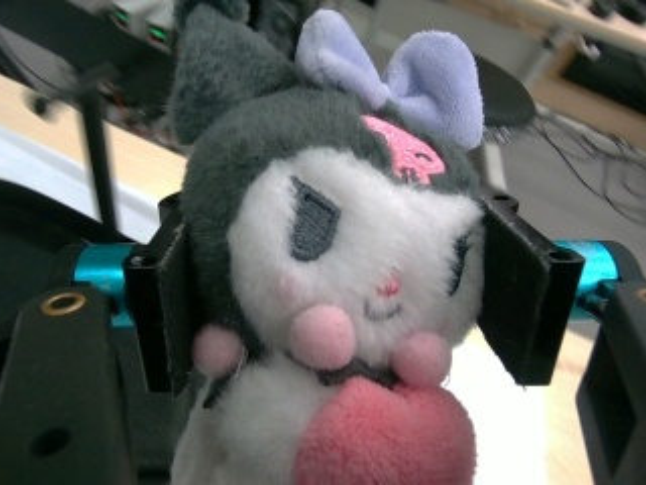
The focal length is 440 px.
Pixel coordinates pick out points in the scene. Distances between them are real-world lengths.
How far from point <527, 348> is point <303, 386>?
Answer: About 0.044 m
What is the depth value of point <303, 386>?
Answer: About 0.079 m
At what distance from the camera does point <390, 324> appear?
Answer: About 0.084 m
I want to know how far point <55, 324> is from the camera.
Answer: About 0.064 m
Point <568, 35> closer than point <358, 340>? True or false?
Answer: False
Tell me the distance from the viewpoint to point <602, 445>.
Answer: About 0.074 m
I'd like the distance from the camera to point <527, 348>.
Answer: About 0.086 m
